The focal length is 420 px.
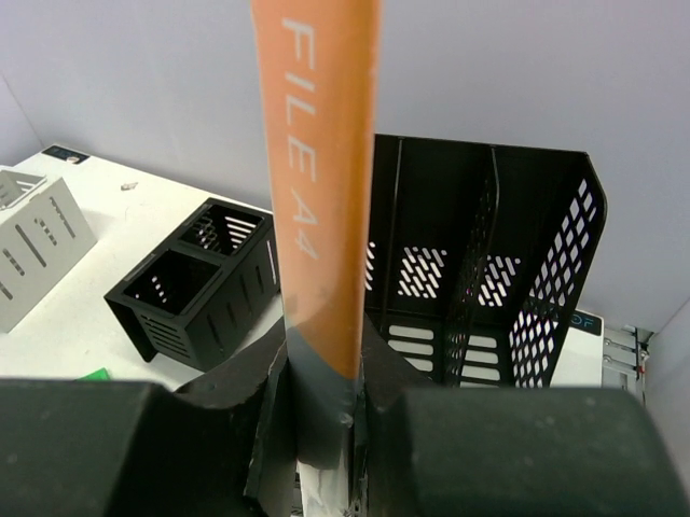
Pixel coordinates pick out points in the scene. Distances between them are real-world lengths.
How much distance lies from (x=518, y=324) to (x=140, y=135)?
2.360 feet

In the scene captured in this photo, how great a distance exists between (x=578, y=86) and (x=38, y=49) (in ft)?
2.816

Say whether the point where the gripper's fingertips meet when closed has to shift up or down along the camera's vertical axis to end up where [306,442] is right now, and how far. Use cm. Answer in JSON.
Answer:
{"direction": "down", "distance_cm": 2.8}

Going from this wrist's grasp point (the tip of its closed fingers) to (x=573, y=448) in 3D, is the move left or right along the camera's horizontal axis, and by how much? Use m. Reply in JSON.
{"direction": "right", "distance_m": 0.023}

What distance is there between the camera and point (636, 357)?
0.571 metres

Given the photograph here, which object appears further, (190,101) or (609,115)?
(190,101)

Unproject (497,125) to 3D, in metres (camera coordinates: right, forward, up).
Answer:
(0.180, 0.495, 0.164)

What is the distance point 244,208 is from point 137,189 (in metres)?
0.367

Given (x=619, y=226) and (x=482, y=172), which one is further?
(x=619, y=226)

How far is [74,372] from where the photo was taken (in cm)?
52.1

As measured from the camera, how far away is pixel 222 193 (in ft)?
2.595

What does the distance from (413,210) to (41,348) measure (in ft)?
1.668

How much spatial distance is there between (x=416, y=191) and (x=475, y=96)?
160mm

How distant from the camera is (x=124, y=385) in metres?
0.034

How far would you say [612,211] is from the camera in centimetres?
50.2

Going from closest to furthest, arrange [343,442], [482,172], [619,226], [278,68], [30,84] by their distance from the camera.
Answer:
[278,68]
[343,442]
[482,172]
[619,226]
[30,84]

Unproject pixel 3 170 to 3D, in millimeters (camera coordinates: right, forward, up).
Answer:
(-493, 602, 136)

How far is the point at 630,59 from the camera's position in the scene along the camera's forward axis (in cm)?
40.2

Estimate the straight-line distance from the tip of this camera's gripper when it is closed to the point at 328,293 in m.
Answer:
0.074

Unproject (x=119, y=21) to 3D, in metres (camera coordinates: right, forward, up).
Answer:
(-0.338, 0.623, 0.365)

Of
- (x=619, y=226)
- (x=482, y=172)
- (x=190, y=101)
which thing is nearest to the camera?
(x=482, y=172)

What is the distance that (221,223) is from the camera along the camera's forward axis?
562mm

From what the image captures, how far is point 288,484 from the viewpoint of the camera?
0.095 m

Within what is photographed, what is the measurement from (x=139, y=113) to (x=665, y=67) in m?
0.755

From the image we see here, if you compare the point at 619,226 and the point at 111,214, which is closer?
the point at 619,226

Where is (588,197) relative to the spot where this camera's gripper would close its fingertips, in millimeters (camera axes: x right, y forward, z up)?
(211, 203, 73)

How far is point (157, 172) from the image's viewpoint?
831 mm
